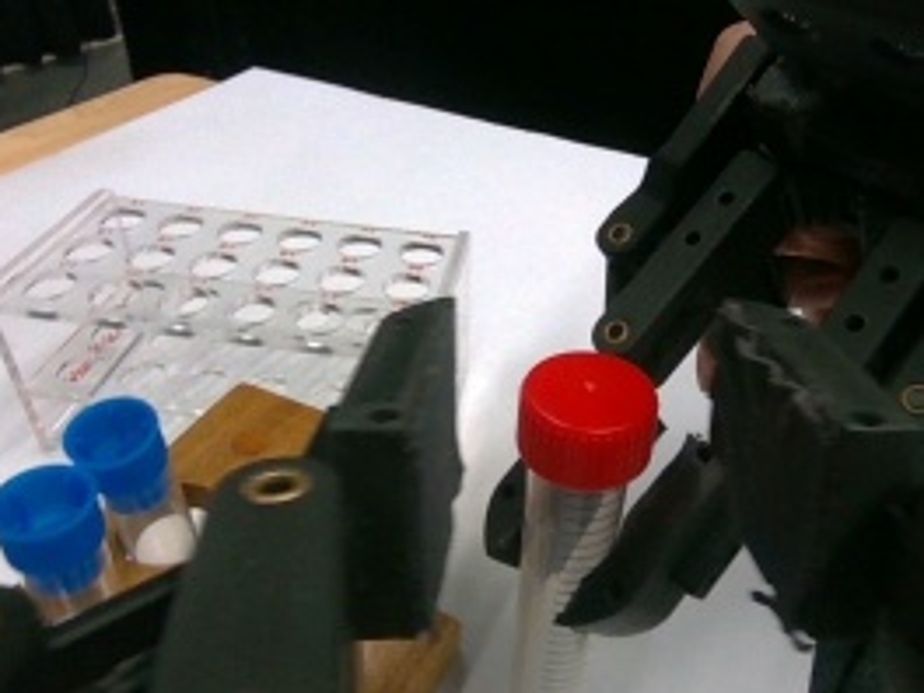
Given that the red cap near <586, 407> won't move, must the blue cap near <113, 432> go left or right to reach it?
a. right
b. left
a. right
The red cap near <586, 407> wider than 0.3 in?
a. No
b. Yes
b. Yes
